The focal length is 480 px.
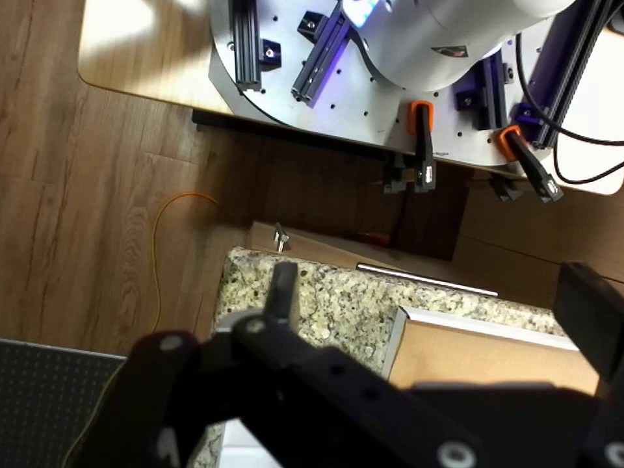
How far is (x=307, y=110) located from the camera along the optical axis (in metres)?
0.531

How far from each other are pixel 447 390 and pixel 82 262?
1.320 metres

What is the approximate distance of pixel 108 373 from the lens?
53.0 centimetres

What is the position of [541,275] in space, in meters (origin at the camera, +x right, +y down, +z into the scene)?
(0.473, 0.086, 0.955)

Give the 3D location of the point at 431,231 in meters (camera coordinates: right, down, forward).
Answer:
(0.351, -0.009, 1.380)

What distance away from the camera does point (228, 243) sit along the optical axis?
4.301ft

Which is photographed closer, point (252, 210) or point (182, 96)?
point (182, 96)

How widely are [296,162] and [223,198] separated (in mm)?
219

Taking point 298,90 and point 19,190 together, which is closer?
point 298,90

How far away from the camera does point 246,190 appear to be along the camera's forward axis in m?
1.301

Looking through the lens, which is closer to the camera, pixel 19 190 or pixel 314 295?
pixel 314 295

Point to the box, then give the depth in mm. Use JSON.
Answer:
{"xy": [488, 353], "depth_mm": 550}

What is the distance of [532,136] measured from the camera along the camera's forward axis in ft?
1.859

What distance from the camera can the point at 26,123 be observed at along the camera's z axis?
1210 mm

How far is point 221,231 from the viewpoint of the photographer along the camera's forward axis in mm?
1304

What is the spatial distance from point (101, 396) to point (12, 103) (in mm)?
974

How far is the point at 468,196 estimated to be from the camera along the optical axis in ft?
4.545

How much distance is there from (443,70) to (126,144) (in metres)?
0.976
